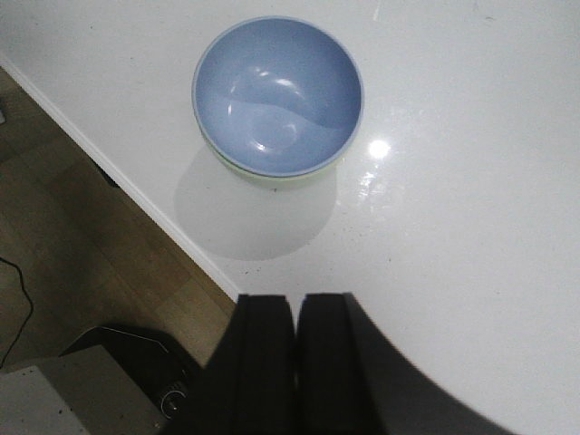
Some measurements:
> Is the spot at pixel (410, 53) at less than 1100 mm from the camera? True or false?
true
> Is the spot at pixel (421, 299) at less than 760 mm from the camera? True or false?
true
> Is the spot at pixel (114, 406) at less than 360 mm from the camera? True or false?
false
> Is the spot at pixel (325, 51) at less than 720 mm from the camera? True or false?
true
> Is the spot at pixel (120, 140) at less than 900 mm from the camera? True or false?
true
